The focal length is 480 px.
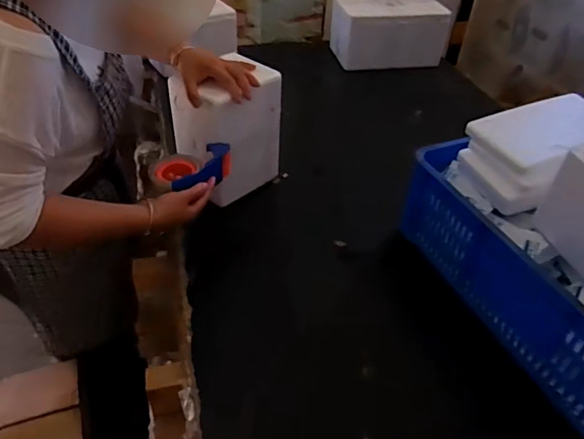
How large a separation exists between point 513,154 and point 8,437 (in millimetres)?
1075

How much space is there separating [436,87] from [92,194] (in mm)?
1104

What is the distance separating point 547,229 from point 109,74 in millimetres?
729

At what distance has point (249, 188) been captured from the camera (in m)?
1.036

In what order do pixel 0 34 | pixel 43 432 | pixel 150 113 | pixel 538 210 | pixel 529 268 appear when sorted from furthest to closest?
pixel 150 113
pixel 43 432
pixel 538 210
pixel 529 268
pixel 0 34

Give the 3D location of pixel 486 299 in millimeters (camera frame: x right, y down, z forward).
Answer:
(316, 130, 774)

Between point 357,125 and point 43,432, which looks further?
point 357,125

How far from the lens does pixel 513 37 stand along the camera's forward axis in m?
1.803

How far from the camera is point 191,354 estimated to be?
2.442 feet

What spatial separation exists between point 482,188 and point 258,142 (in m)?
0.444

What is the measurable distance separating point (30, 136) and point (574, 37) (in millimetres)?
1660

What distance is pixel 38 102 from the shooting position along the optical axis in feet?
1.910

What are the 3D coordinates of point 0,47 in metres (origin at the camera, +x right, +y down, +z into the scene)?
(-0.328, -0.193, 0.535)

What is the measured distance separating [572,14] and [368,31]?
69.2 cm

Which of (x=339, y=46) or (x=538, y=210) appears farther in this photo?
(x=339, y=46)

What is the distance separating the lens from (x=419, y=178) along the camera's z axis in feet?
2.818

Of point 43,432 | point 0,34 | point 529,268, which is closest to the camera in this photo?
point 0,34

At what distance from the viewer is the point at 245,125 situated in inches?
37.07

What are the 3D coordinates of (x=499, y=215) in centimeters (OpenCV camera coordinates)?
(35.5, -0.7, 81.6)

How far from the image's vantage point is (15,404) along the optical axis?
0.973 metres

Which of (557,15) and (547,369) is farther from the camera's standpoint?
(557,15)

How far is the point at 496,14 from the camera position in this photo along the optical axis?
1.885 m

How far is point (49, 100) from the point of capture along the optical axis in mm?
599
